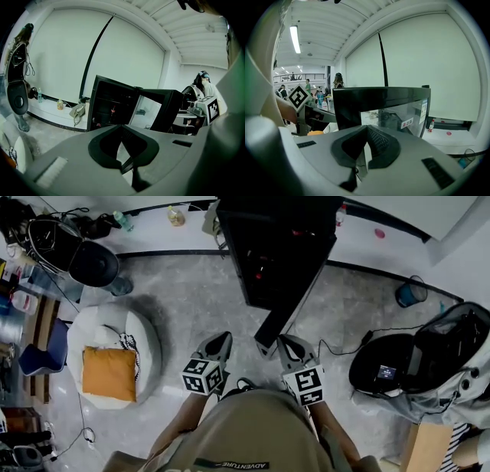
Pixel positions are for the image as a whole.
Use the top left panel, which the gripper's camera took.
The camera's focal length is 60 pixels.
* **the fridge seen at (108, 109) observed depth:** 768 millimetres.
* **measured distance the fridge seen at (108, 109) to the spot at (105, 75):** 613 millimetres.
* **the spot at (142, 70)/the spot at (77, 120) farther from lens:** The spot at (142, 70).
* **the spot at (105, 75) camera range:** 989 millimetres.
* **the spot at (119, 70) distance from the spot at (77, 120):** 1136 millimetres.
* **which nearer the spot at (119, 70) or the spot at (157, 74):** The spot at (119, 70).
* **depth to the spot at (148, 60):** 1176 millimetres.
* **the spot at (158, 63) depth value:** 1287 millimetres.
